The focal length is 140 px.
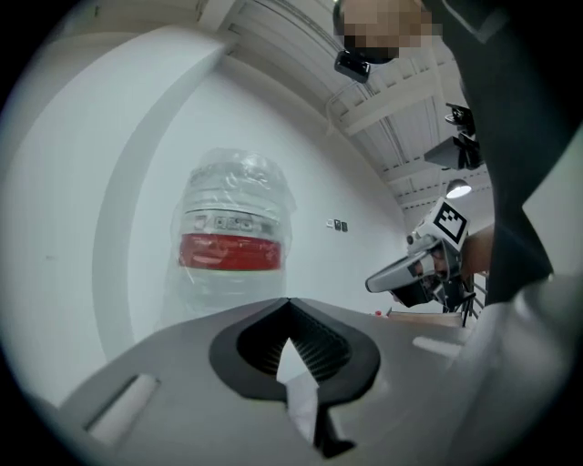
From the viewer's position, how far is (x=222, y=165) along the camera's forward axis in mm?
222
